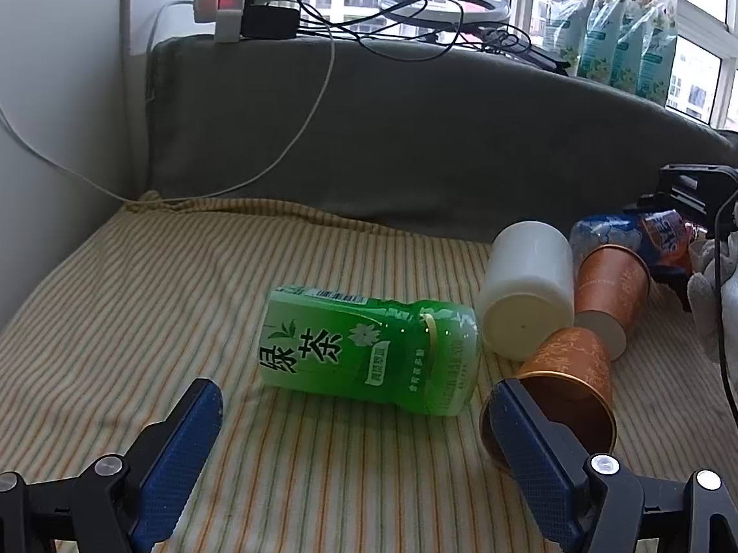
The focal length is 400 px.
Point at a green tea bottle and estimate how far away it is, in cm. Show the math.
Pixel: (326, 343)
Opposite edges: (262, 331), (476, 364)
Size in the image = √((476 - 262)² + (364 - 331)²) = 217 px
Real size ≈ 11.4 cm
Distance from the camera = focal length × real size / size in the image = 400 × 11.4 / 217 = 21.0 cm
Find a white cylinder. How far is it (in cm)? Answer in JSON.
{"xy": [525, 299], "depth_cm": 24.2}
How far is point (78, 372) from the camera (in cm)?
22.1
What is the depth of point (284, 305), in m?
0.216
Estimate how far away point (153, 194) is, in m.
0.454
